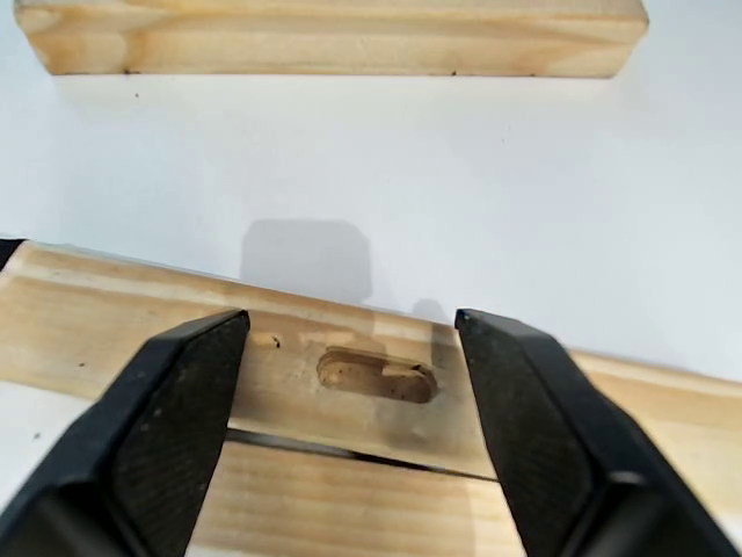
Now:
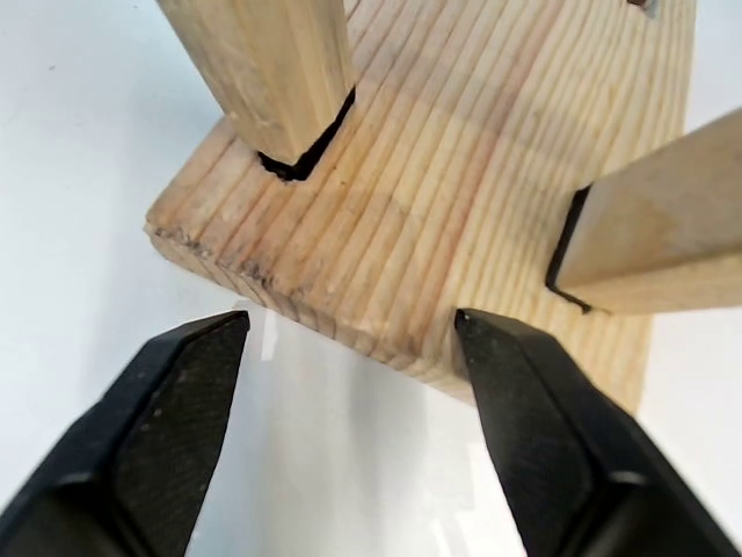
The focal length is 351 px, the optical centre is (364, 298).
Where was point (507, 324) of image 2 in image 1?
on the gripper
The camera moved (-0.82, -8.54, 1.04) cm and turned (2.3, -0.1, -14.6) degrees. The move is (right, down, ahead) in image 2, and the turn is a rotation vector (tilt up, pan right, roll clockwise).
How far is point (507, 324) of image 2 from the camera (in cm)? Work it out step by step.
Match in image 1: it moves with the camera, so can't triangulate
Estimated depth ≈ 8.3 cm
